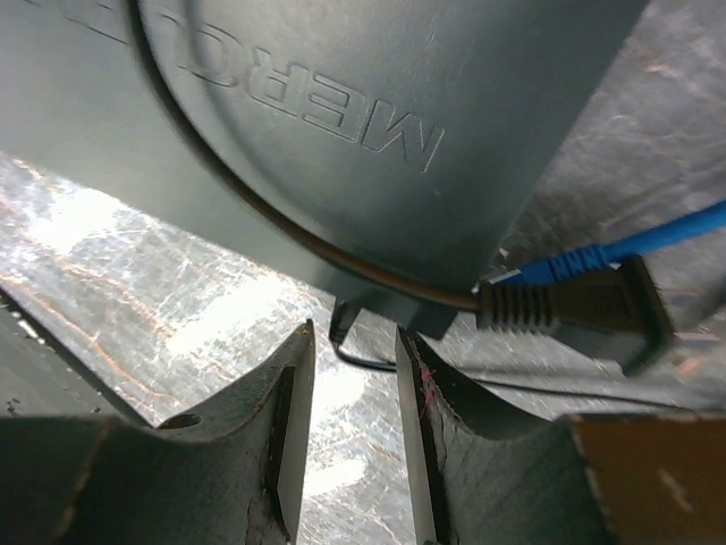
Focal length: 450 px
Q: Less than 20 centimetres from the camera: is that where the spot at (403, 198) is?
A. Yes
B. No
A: A
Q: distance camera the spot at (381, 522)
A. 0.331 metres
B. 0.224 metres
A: B
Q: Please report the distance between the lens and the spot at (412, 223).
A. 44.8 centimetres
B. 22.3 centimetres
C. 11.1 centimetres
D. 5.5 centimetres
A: C
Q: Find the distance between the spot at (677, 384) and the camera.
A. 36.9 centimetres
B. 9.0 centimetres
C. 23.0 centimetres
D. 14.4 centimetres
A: D
